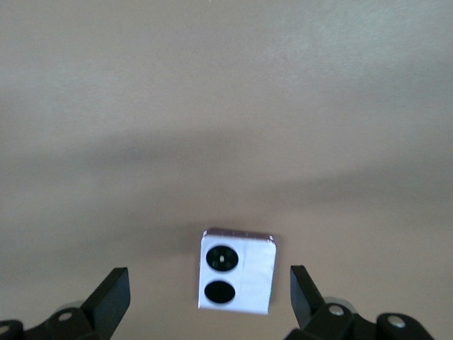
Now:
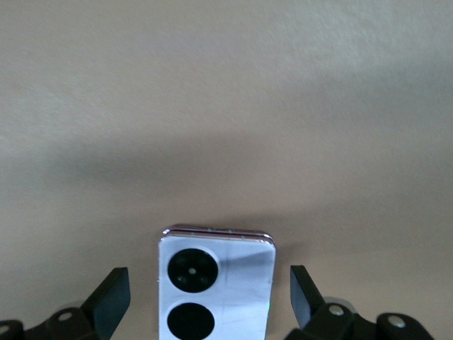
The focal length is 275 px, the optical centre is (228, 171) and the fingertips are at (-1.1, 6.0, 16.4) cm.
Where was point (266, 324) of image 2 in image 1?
[269, 297]
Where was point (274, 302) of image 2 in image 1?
[275, 283]
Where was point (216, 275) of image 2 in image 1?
[237, 262]
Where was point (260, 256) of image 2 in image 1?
[266, 251]
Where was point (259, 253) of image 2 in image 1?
[265, 250]
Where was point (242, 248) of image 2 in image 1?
[254, 246]
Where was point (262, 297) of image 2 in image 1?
[266, 279]
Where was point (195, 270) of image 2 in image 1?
[223, 259]
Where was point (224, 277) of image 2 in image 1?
[242, 264]
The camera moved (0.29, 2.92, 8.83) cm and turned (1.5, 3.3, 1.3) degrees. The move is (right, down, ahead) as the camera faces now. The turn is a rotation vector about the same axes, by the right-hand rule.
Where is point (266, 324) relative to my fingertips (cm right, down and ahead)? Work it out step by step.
Match in image 1: (269, 297)
Lens distortion: small
With the camera's turn undone = (269, 297) rotated by (-1.5, -3.3, -1.3) degrees = (256, 304)
Shift in y = 304 - 324 = -20 px
Pixels from centre = 304 - 171 = 133 px
Depth = (focal length * move down - pixels from centre * move ahead) / shift = (275 * 2.92 - 133 * 8.83) / (-20) = (803 - 1174.39) / (-20) = -371.39 / (-20) = 18.6 cm
Right of the camera ~ 2.6 cm
Down from the camera ~ 10.5 cm
Offset = (right, down, depth) - fingertips = (2.6, 10.5, 18.6) - (-1.1, 6.0, 16.4) = (3.7, 4.5, 2.2) cm
Would closing now pinch that exact spot? no
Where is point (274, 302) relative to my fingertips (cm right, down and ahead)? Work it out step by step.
Match in image 1: (275, 283)
Lens distortion: small, but there's too little parallax to triangulate reliably
Depth ~ 19.0 cm
Right of the camera ~ 3.3 cm
Down from the camera ~ 9.2 cm
Offset = (right, down, depth) - fingertips = (3.3, 9.2, 19.0) - (-1.1, 6.0, 16.4) = (4.4, 3.2, 2.6) cm
Would closing now pinch that exact spot? no
